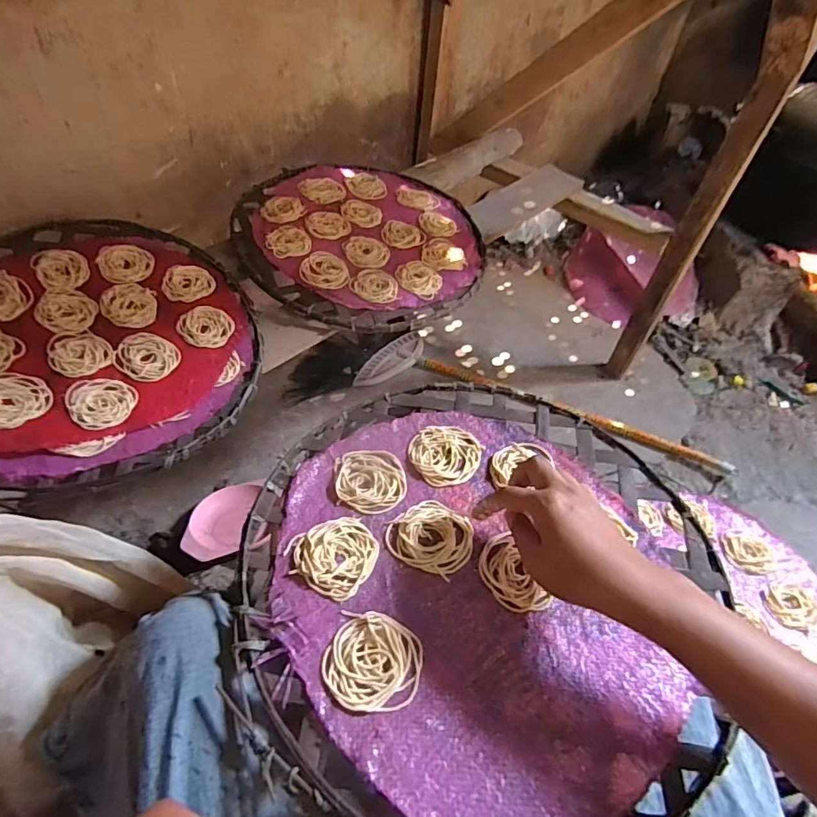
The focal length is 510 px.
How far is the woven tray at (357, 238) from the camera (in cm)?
81.2
